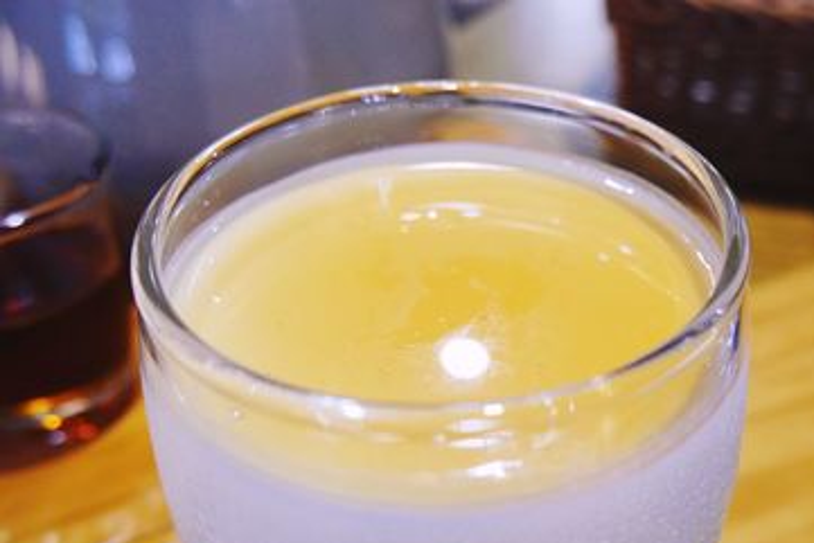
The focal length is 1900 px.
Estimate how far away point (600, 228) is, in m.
0.23
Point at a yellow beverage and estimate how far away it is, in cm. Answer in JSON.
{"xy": [447, 316], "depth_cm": 21.5}
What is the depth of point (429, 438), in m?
0.19
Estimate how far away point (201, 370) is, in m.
0.20
